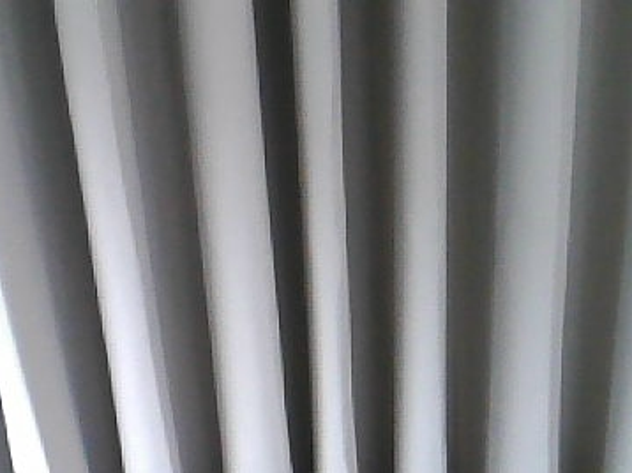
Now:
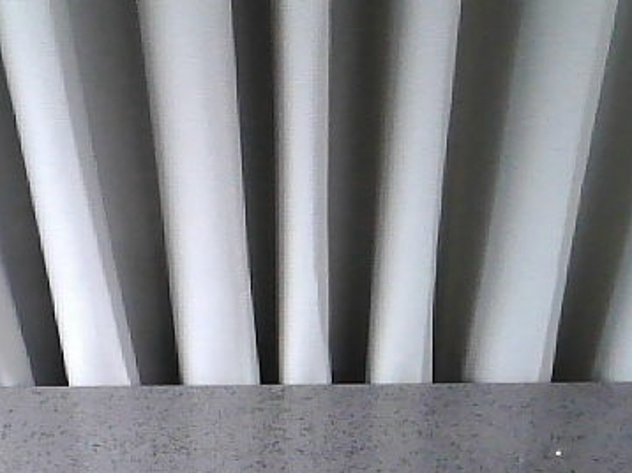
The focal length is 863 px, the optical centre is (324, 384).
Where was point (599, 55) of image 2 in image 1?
[563, 284]
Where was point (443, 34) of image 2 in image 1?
[441, 273]
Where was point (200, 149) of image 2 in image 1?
[254, 364]
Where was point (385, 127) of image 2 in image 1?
[400, 343]
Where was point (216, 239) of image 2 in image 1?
[266, 435]
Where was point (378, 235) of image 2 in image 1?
[399, 428]
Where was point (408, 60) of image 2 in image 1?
[415, 293]
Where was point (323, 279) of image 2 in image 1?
[355, 466]
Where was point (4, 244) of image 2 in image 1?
[93, 446]
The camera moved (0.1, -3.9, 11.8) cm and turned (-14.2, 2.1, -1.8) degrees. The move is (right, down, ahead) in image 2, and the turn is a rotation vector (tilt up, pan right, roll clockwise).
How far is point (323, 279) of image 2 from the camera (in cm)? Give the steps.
Match in image 1: (355, 466)
Lens distortion: small
Corrected for the turn = (355, 466) rotated by (14.2, -2.1, 1.8) degrees = (324, 251)
Shift in y = 251 − 279 = -28 px
Pixels from centre = 251 − 384 = -133 px
Depth = (focal length × move down − pixels from centre × move ahead) / shift = (863 × (-3.9) − (-133) × 11.8) / (-28) = (-3365.7 − (-1569.4)) / (-28) = -1796.3 / (-28) = 64.2 cm
